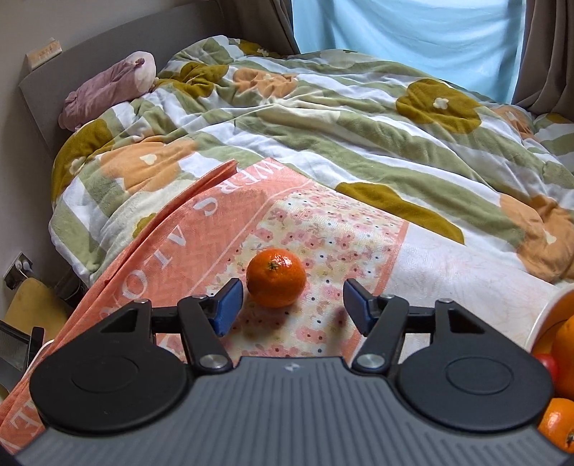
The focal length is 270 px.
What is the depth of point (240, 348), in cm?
15.1
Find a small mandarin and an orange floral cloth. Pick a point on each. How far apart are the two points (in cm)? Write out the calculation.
Small mandarin: at (276, 277), depth: about 15.1 cm
Orange floral cloth: at (323, 232), depth: about 20.4 cm
Difference in the image plane: about 4.1 cm
Depth difference = 20.4 - 15.1 = 5.3 cm
Total distance = sqrt(difference in the image plane^2 + depth difference^2) = sqrt(4.1^2 + 5.3^2) = 6.7 cm
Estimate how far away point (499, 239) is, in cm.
37.6
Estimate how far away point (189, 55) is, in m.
0.946
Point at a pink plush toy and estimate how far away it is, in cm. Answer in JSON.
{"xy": [108, 86], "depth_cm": 68.2}
